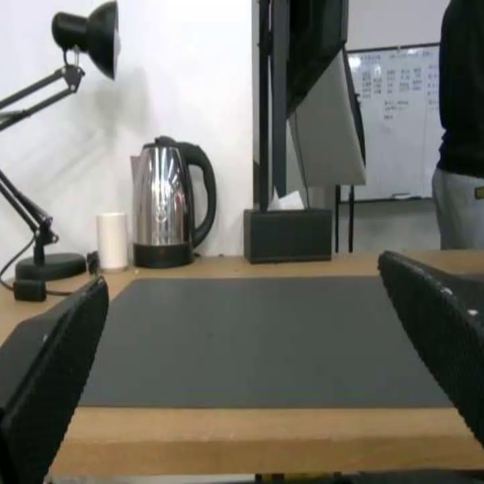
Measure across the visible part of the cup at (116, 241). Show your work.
Actual span ≈ 6.2 cm
Endpoints: (98, 243), (127, 241)
Span in pixels = sqrt((127 - 98)^2 + (243 - 241)^2) = 29 px
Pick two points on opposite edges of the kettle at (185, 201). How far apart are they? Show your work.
Actual span ≈ 20.0 cm
Endpoints: (134, 202), (216, 201)
Span in pixels = sqrt((216 - 134)^2 + (202 - 201)^2) = 82 px
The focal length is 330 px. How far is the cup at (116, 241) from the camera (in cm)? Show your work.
Depth = focal length * actual span / span in pixels = 330 * 6.2 / 29 = 70.6 cm
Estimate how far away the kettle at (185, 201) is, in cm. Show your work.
Depth = focal length * actual span / span in pixels = 330 * 20.0 / 82 = 80.5 cm
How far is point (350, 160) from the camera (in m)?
1.85
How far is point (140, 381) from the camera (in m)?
0.29
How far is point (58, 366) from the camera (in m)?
0.08
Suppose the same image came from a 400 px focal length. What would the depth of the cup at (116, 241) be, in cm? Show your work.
Depth = focal length * actual span / span in pixels = 400 * 6.2 / 29 = 85.5 cm
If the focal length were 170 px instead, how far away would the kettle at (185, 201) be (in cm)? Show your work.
Depth = focal length * actual span / span in pixels = 170 * 20.0 / 82 = 41.5 cm
